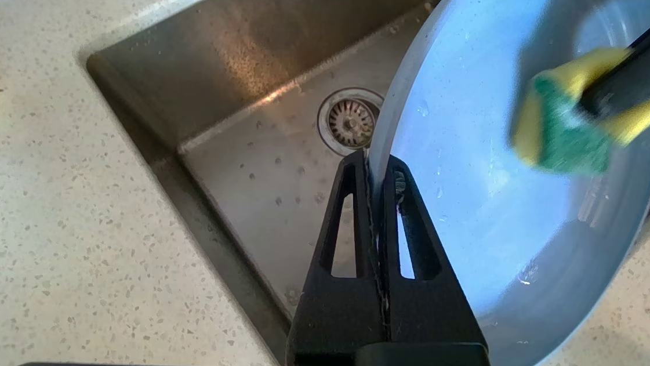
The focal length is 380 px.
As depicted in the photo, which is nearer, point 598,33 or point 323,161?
point 598,33

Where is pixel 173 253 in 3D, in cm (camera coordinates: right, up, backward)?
(-10.7, -5.0, -26.7)

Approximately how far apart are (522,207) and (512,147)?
1.52 inches

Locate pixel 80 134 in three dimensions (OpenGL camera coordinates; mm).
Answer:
(-188, 38, -293)

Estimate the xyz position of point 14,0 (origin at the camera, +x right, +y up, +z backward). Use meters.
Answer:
(-0.270, 0.158, -0.330)

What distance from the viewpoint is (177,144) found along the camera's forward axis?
50.9 cm

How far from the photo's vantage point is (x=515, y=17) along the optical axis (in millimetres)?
164

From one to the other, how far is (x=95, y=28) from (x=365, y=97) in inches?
14.18

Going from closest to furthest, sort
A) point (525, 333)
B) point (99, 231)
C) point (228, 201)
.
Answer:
point (525, 333) → point (99, 231) → point (228, 201)

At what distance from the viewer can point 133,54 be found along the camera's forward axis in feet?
1.189

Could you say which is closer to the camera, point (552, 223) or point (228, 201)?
point (552, 223)

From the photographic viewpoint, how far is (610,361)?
0.280 meters

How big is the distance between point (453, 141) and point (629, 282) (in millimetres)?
245

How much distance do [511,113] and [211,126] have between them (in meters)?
0.427

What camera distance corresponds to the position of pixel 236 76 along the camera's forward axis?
484 millimetres

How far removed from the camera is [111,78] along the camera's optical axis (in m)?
0.361

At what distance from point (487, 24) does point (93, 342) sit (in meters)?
0.291

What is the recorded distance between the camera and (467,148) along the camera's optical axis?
0.183m

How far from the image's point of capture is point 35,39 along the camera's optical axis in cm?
31.9

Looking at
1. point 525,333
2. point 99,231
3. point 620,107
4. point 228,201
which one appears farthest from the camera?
point 228,201

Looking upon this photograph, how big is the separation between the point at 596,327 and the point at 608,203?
0.128 metres

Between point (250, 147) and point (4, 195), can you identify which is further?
point (250, 147)

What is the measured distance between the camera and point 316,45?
0.535 metres
